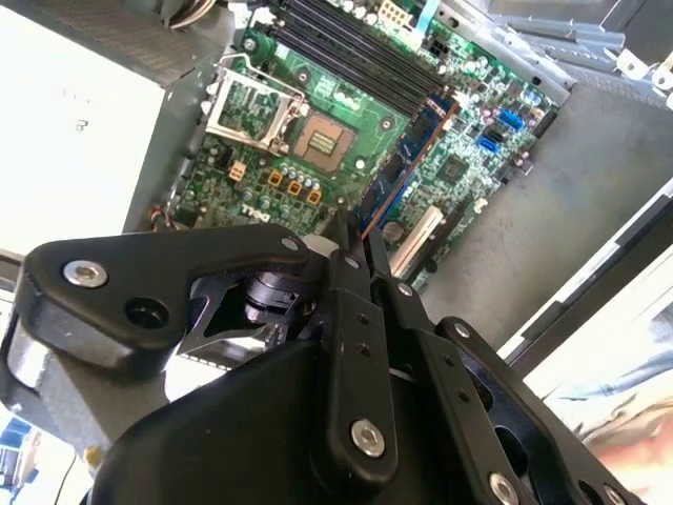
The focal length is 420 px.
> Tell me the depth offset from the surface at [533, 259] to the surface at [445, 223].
around 7.4 centimetres
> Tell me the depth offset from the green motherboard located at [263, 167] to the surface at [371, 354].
around -26.4 centimetres
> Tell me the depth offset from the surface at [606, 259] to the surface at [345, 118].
around 10.0 centimetres
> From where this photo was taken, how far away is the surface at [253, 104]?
around 31.9 centimetres
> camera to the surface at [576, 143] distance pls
around 30.8 centimetres
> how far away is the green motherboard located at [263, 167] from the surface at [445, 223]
around 16.8 centimetres
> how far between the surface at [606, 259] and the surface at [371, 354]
around 20.5 centimetres
